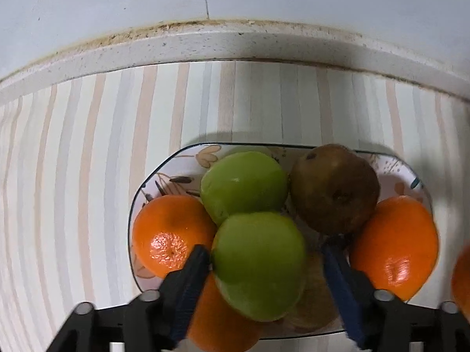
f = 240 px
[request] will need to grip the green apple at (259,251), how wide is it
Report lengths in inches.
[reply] 1.7
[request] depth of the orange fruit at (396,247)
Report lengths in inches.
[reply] 5.4
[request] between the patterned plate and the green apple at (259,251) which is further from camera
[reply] patterned plate
